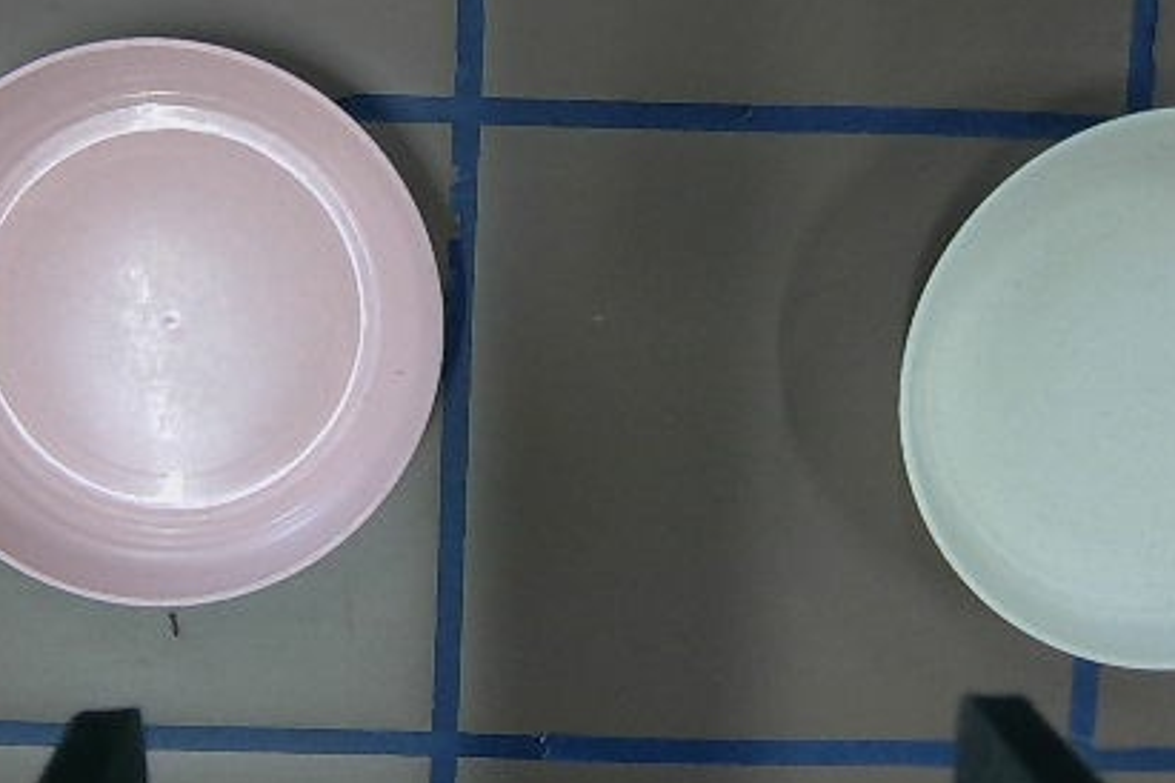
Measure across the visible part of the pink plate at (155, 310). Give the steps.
True span: about 20.7 cm
Opposite edges: (155, 41), (155, 604)
Span in the image = 604 - 41 = 563 px
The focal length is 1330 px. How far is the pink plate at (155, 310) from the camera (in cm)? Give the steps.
Distance from the camera = focal length * true span / span in the image = 1330 * 20.7 / 563 = 48.9 cm
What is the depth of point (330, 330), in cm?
49.0
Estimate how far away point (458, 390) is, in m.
0.495
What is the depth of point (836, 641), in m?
0.503
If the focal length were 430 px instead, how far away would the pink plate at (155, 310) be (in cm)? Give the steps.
Distance from the camera = focal length * true span / span in the image = 430 * 20.7 / 563 = 15.8 cm
